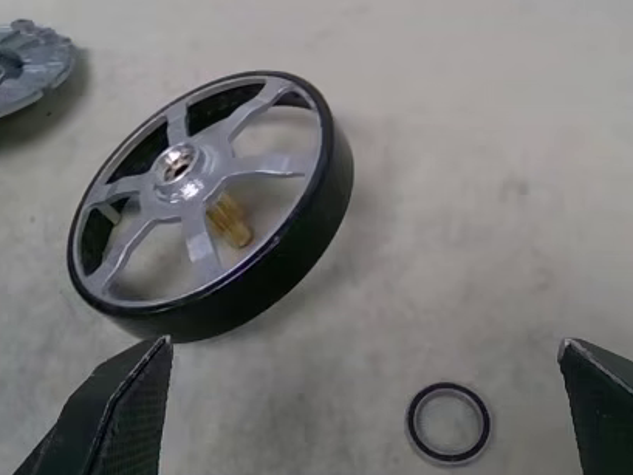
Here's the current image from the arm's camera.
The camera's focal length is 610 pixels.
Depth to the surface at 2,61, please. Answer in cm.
23.1 cm

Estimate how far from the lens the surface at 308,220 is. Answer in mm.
134 mm

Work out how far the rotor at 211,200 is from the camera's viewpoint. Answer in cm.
14.9 cm

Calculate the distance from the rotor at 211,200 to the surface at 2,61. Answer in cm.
13.8 cm

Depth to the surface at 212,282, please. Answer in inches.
5.0 in

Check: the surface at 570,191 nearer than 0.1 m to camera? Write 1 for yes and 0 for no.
0

